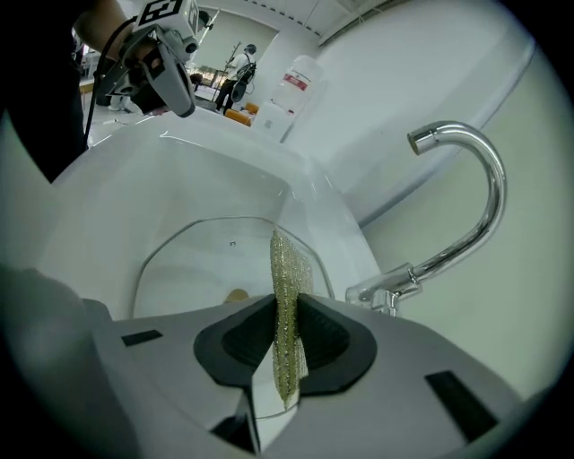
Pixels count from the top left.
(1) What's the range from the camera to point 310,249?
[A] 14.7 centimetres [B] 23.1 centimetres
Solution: B
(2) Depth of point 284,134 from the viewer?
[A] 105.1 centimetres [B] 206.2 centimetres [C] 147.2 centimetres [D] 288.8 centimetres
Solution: A
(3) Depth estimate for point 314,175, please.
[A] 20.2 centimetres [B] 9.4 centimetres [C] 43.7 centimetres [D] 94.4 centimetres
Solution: C
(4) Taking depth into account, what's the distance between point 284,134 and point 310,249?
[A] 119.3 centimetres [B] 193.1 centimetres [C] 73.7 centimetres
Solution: A
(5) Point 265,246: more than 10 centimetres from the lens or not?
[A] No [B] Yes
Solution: B
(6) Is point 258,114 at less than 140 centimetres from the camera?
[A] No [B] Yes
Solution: B
